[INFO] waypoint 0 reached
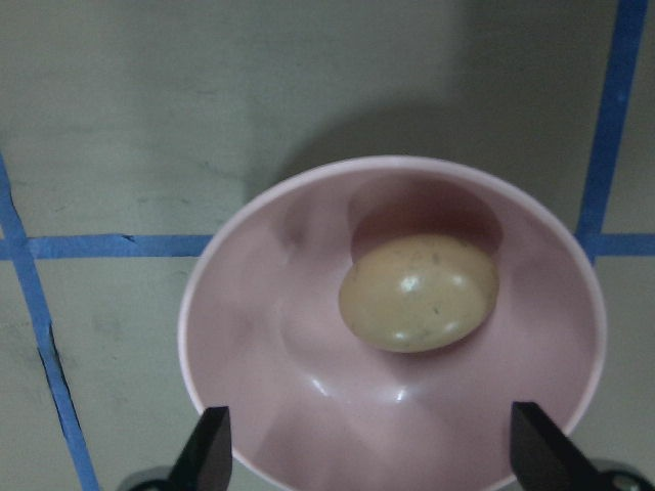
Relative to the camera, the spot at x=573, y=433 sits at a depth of 229 millimeters.
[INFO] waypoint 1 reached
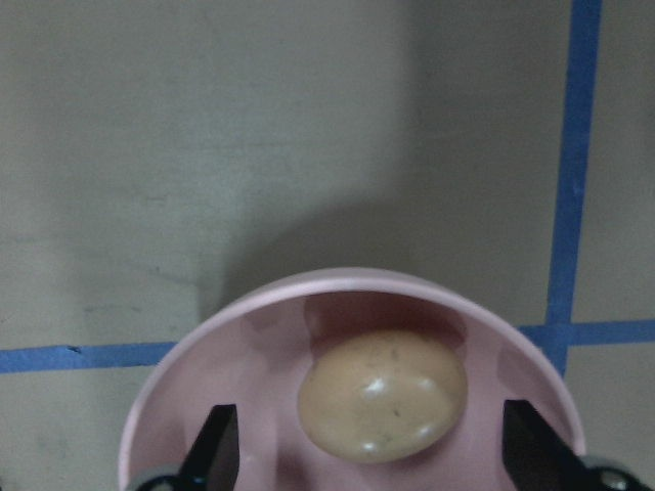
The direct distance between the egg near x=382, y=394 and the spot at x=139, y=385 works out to 100 millimeters.
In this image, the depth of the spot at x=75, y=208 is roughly 171 millimeters.
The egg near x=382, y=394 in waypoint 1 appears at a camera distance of 159 millimeters.
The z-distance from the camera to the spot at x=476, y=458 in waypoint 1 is 174 millimeters.
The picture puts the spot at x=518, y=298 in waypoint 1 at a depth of 181 millimeters.
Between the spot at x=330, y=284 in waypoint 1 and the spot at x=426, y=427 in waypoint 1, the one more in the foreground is the spot at x=330, y=284 in waypoint 1.
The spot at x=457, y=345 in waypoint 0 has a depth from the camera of 200 millimeters.
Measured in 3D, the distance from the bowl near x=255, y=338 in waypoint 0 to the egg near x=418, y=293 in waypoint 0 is 71 millimeters.
